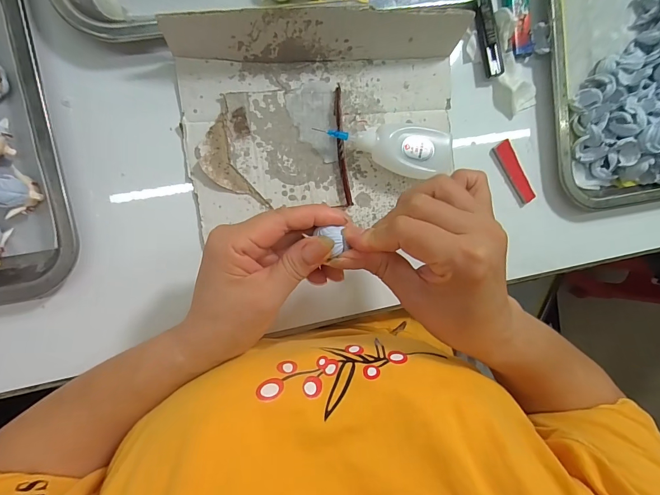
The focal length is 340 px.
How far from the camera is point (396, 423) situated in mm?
188

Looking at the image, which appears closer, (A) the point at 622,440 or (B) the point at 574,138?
(A) the point at 622,440

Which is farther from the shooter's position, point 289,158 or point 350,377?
point 289,158

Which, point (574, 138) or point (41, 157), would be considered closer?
point (41, 157)

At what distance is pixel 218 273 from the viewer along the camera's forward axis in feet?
0.66

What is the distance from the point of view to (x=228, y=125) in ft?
0.92

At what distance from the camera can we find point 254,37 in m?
0.26

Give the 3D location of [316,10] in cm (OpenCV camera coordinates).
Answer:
(-1.0, -17.0, 24.5)

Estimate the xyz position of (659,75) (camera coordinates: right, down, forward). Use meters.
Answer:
(0.314, -0.164, 0.326)

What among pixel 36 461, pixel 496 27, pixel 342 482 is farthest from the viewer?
pixel 496 27

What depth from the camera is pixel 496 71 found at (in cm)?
30.9

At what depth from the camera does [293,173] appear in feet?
0.97

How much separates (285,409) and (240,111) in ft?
0.75

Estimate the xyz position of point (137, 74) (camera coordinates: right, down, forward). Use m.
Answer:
(-0.158, -0.143, 0.282)

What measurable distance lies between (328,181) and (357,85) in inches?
3.45

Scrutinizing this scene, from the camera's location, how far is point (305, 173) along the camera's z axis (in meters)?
0.30

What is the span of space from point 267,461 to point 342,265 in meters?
0.11

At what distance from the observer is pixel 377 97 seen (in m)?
0.30

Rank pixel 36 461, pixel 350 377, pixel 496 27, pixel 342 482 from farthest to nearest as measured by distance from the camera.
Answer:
pixel 496 27 > pixel 36 461 > pixel 350 377 > pixel 342 482

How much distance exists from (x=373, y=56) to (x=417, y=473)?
303mm

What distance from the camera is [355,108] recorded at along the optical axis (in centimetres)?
30.3

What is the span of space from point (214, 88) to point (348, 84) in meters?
0.11

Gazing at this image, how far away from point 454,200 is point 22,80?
308mm
